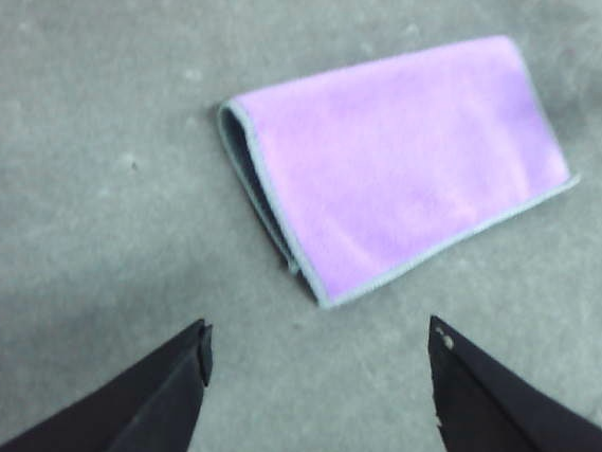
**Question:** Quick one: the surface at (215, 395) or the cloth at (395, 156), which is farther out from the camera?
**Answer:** cloth at (395, 156)

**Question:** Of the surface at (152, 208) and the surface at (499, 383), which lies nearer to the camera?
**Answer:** surface at (499, 383)

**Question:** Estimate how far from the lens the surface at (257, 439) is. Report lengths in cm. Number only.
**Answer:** 23.9

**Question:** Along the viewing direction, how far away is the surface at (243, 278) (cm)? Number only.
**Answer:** 26.3

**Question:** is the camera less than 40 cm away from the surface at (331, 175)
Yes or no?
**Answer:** Yes

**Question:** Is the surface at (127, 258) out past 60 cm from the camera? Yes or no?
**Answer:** No

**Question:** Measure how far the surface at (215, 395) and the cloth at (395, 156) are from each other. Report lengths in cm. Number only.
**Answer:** 18.0

